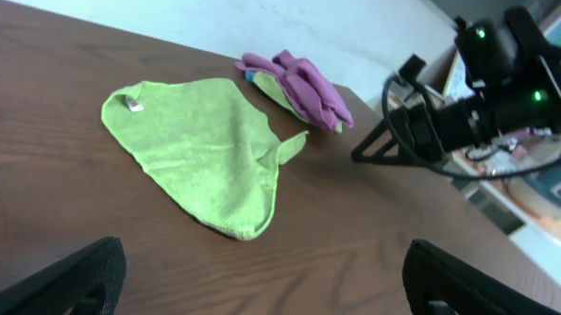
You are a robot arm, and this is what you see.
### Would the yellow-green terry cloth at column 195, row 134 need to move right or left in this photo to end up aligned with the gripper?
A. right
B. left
A. right

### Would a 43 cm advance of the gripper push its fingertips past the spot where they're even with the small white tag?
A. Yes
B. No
A. Yes

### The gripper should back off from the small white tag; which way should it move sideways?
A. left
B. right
B. right

